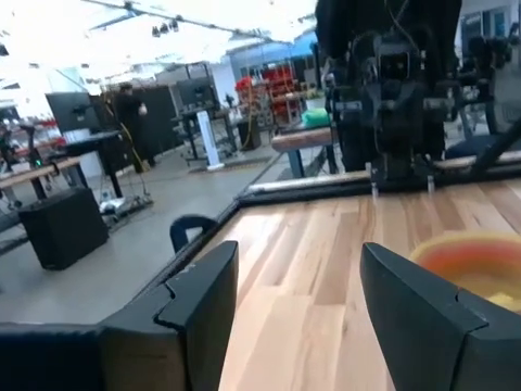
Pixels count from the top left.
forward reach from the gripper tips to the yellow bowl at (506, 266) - 19.7 cm
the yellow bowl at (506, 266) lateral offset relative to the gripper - right 21.3 cm
